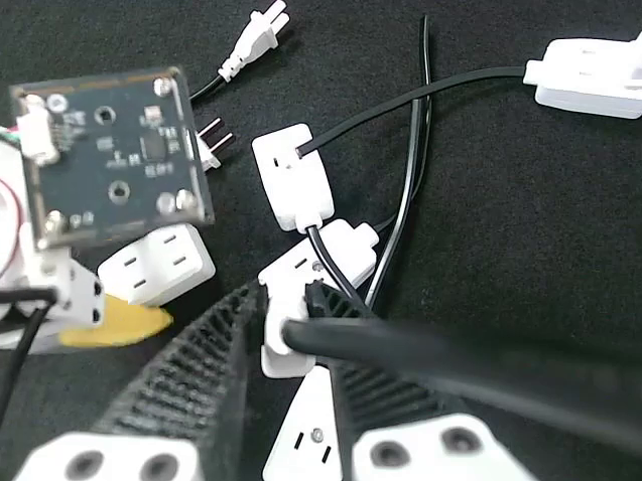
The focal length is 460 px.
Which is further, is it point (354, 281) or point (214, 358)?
point (354, 281)

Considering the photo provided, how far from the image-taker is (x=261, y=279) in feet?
0.67

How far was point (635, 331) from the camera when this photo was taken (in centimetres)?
19.5

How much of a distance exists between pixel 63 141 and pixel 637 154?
240 millimetres

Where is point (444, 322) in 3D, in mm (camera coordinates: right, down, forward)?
(55, 37, 206)

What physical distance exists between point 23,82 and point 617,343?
35.8cm

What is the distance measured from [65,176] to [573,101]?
22.2cm

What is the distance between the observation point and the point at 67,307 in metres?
0.15

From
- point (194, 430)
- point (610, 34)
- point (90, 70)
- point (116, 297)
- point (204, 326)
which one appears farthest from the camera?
point (90, 70)

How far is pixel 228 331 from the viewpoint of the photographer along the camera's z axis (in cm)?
11.0

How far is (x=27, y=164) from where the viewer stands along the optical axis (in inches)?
5.23

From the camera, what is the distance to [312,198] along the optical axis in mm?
209

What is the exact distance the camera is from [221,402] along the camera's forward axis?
8.8 cm

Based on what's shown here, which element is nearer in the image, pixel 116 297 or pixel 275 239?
pixel 116 297

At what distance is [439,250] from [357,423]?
0.471 feet

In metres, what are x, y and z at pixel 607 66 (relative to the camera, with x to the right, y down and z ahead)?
(0.133, -0.081, 0.213)

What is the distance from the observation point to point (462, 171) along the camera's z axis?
227 mm

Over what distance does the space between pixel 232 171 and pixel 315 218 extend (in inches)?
2.61

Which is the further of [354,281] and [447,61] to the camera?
[447,61]

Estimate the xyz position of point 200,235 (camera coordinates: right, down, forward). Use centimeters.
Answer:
(-6.3, -0.2, 23.7)

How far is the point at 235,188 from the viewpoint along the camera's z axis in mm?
243

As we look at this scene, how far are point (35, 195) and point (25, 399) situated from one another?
14.3 cm

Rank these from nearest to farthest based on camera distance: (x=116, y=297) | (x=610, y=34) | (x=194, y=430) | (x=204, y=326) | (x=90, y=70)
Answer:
(x=194, y=430) < (x=204, y=326) < (x=116, y=297) < (x=610, y=34) < (x=90, y=70)
